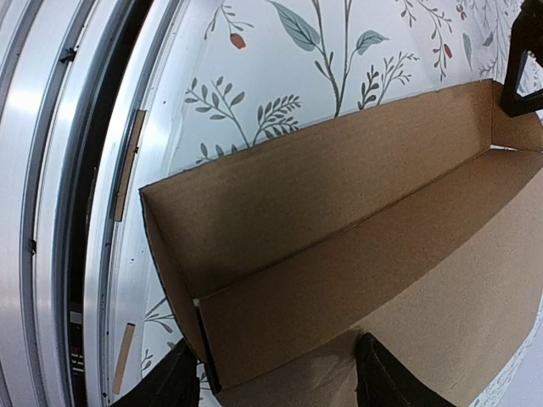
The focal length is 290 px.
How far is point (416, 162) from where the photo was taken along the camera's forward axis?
156 mm

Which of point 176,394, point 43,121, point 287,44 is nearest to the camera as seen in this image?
point 176,394

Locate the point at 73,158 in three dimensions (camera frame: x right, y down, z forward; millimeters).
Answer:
(-89, -19, 107)

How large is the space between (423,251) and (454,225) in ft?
0.081

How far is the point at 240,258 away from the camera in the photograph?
12.6 cm

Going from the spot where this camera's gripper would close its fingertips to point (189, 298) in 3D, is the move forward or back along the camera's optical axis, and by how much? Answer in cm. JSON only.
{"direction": "forward", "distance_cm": 2.0}

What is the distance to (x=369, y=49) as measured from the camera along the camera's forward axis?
0.468ft

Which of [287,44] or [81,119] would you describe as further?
[287,44]

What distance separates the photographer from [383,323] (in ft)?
0.288

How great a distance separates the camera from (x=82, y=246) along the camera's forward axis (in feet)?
0.404

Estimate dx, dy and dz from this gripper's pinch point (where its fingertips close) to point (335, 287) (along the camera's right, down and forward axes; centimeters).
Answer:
(2.2, -2.1, 1.0)

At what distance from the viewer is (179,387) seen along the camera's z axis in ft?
0.235

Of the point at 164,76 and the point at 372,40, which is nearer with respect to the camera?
the point at 164,76

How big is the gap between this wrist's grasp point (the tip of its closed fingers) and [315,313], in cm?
2.0

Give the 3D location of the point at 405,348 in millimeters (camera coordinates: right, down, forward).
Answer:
(52, 58, 96)

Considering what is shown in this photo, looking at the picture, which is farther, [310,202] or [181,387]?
[310,202]

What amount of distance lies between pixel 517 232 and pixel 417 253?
78 mm

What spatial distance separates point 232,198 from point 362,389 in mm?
90

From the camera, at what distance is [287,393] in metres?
0.079

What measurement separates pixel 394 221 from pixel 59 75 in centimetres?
17.1

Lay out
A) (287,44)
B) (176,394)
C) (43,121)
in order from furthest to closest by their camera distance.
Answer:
(287,44), (43,121), (176,394)

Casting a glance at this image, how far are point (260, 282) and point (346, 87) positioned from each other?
106 mm

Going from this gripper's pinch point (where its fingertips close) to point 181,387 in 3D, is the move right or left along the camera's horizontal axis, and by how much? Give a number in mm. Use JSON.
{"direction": "left", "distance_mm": 29}

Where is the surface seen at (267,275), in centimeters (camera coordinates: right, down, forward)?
(-0.2, 3.3, 12.5)

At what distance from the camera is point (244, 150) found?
0.407 ft

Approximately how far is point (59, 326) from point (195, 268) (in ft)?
0.279

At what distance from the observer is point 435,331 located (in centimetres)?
10.2
